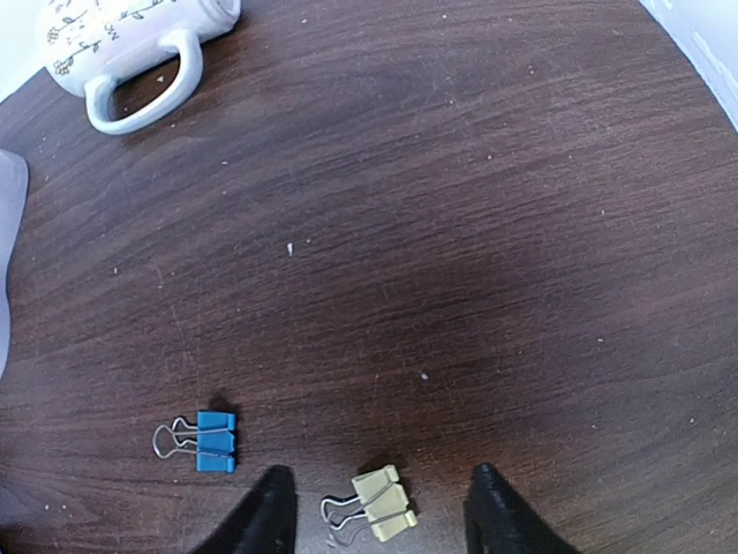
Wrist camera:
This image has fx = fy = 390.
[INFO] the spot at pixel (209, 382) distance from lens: 0.156 m.
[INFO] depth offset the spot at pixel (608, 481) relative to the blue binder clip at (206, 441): -0.025 m.
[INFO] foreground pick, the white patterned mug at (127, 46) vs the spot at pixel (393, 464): The spot at pixel (393, 464).
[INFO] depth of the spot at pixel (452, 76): 0.176 m.
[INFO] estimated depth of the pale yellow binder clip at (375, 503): 0.128 m.
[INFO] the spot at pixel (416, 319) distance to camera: 0.148 m.
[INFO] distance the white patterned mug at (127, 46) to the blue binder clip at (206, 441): 0.219 m.
